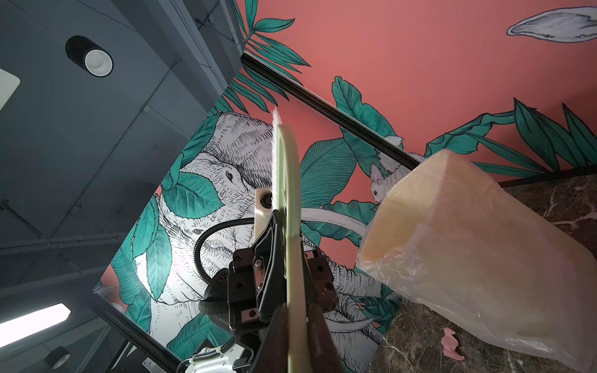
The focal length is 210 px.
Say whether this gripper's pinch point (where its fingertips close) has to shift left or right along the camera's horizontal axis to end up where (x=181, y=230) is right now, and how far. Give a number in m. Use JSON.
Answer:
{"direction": "left", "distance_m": 0.428}

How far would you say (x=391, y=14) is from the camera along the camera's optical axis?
0.417m

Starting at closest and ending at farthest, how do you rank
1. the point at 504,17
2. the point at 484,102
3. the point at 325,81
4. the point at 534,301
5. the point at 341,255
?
the point at 534,301 < the point at 504,17 < the point at 484,102 < the point at 325,81 < the point at 341,255

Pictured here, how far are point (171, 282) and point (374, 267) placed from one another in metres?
0.746

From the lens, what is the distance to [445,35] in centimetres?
38.9

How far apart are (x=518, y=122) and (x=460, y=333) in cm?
43.4

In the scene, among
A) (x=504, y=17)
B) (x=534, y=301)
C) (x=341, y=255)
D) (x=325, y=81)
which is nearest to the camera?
(x=534, y=301)

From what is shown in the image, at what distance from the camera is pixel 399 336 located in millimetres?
606

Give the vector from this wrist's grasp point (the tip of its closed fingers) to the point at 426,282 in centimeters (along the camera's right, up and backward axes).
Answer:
(16.3, -5.2, -16.5)

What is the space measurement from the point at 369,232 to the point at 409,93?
359 mm

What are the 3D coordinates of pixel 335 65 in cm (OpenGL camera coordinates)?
(11.5, 35.8, -62.2)

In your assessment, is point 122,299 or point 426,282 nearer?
point 426,282

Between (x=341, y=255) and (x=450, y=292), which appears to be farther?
(x=341, y=255)

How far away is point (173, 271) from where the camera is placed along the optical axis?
76.7cm

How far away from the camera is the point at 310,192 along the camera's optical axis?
78.7cm

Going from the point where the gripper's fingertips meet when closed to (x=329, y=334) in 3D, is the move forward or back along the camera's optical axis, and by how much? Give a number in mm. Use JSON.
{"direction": "back", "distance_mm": 24}

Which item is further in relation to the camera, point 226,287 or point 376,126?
point 376,126

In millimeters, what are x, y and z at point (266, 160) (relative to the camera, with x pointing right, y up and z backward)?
(-115, 117, -803)

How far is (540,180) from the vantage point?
486mm

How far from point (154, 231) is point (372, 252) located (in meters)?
0.773

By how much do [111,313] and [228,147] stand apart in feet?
2.273

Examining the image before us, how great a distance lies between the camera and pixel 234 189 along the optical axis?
792 mm

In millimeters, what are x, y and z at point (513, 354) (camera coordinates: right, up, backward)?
(362, -250, -347)

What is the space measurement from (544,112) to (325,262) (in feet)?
1.668

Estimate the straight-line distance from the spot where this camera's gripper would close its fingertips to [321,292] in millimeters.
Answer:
107

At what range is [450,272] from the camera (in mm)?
241

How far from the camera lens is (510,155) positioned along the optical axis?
50.8 cm
